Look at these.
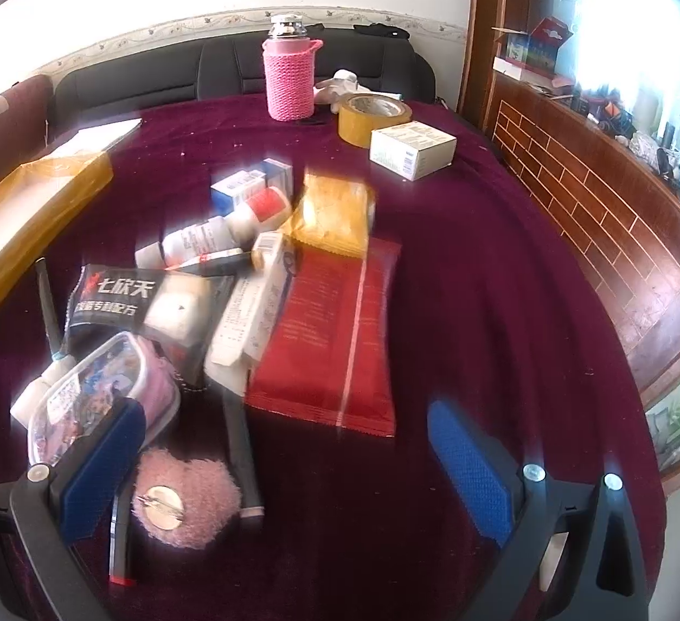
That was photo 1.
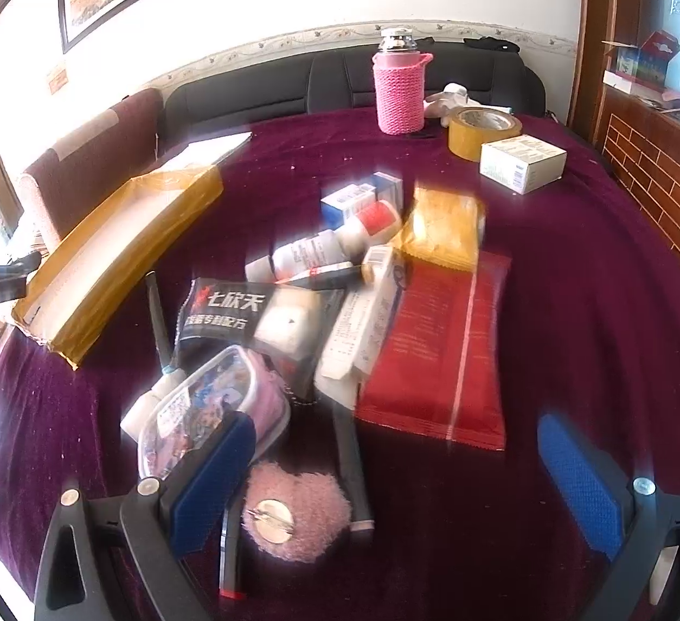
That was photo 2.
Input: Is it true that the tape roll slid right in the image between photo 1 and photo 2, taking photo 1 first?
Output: Yes
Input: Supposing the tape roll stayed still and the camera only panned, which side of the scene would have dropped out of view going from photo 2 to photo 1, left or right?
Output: Left
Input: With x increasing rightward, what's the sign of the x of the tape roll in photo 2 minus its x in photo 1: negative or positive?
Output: Positive
